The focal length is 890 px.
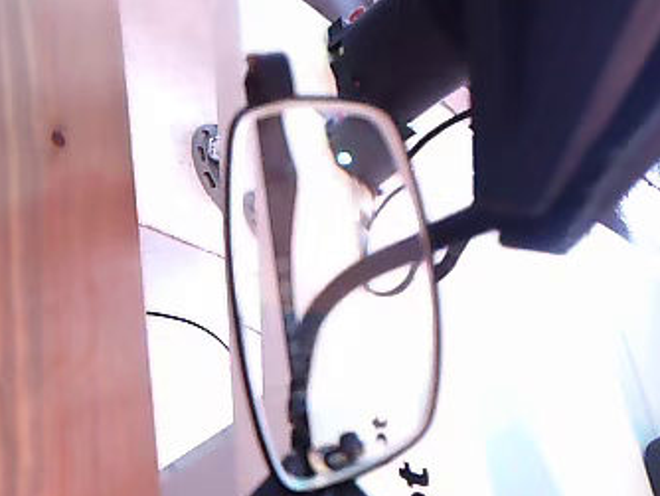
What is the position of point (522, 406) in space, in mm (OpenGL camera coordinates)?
(100, -83, -470)

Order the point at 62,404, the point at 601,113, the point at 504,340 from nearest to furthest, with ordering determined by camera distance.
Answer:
1. the point at 601,113
2. the point at 62,404
3. the point at 504,340

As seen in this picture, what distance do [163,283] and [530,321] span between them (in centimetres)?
104.8

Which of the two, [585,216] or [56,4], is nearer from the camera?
[585,216]

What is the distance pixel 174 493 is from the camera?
27.5 centimetres

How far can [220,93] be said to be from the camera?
0.408m

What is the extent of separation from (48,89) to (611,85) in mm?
245

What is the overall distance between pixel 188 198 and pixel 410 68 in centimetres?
125.5

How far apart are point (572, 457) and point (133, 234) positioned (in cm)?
28.6

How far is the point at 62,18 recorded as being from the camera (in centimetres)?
34.3

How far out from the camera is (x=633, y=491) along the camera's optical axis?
52.1 cm

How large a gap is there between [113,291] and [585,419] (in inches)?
12.80

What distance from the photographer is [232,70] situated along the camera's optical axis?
0.407 meters

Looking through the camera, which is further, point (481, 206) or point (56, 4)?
point (56, 4)

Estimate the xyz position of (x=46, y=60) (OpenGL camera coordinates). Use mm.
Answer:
(-103, 68, -324)

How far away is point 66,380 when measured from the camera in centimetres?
26.3

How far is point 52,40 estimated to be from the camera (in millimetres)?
331

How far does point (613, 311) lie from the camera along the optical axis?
2.105ft

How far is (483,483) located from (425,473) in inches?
1.70

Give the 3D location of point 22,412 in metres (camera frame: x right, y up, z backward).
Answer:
(-0.087, -0.046, -0.246)

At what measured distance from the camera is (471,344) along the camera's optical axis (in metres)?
0.457

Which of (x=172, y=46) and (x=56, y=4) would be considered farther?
(x=172, y=46)

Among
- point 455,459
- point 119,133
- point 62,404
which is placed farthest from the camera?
point 455,459
